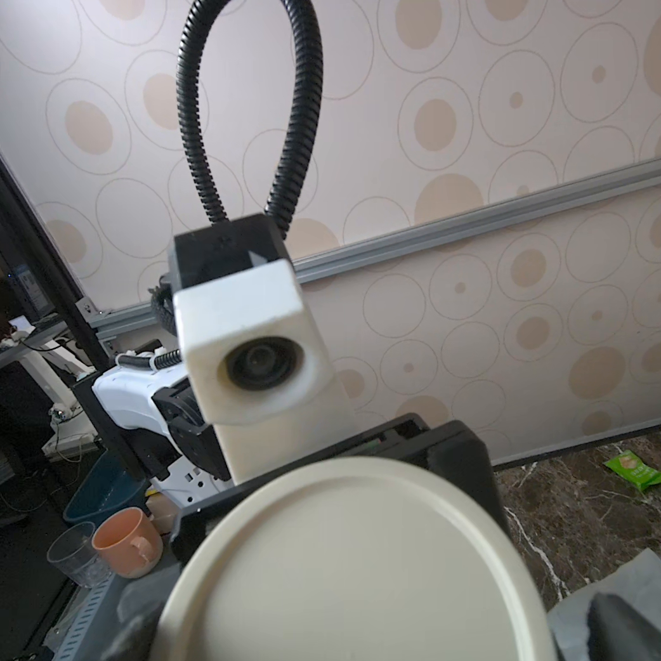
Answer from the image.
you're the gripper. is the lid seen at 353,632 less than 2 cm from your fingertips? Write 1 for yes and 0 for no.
1
